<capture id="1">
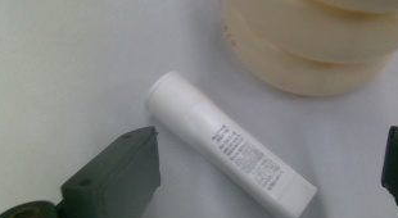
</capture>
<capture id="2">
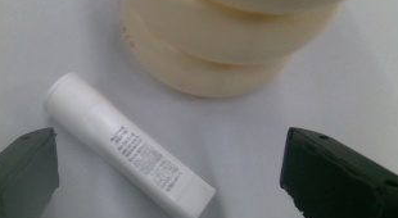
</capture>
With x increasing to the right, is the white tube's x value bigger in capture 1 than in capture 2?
yes

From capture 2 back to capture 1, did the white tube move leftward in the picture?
no

